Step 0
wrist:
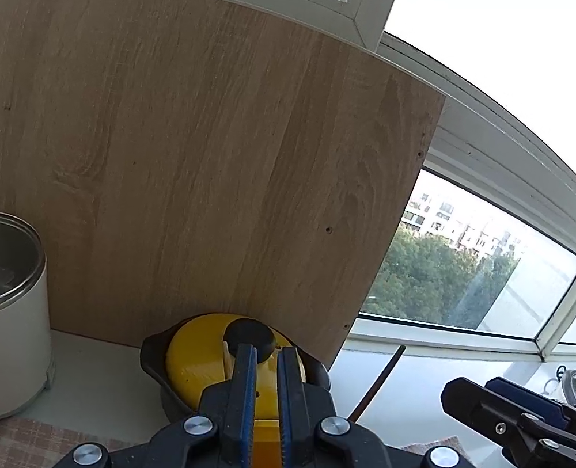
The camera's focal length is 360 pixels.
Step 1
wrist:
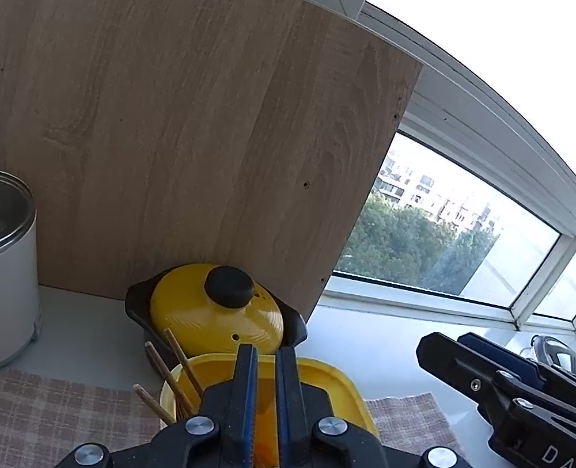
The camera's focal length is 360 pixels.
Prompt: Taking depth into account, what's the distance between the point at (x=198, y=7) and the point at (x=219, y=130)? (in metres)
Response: 0.140 m

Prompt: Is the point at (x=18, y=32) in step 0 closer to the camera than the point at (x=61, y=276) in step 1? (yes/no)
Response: Yes

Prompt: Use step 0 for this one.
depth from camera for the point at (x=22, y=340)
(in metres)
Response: 0.233 m

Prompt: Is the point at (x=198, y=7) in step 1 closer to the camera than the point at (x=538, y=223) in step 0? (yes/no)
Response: Yes

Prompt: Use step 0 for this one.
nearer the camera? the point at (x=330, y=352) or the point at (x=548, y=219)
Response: The point at (x=330, y=352)

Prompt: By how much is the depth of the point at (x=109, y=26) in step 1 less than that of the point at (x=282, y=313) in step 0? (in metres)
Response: 0.154 m

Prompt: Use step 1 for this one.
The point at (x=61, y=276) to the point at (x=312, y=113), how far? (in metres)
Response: 0.366 m

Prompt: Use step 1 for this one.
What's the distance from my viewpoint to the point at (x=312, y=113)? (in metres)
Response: 0.391 m

